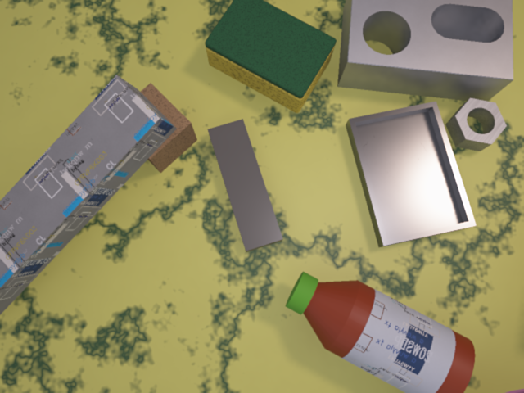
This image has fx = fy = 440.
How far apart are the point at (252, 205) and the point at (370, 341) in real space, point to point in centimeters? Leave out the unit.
14
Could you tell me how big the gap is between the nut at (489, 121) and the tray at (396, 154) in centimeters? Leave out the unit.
1
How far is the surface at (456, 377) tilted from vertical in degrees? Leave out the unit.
84
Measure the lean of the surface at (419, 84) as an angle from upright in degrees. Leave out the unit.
0
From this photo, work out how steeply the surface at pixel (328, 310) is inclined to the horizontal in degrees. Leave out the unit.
32
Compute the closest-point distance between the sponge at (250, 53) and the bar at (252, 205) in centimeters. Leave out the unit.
3
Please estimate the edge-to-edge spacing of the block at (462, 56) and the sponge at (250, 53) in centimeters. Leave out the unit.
1
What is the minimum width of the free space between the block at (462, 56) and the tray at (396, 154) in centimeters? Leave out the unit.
1
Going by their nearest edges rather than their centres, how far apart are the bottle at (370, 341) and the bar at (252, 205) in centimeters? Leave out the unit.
3
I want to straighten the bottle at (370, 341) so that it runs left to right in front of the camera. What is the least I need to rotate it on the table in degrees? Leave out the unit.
28
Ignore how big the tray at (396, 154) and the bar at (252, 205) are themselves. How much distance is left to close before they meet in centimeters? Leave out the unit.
8
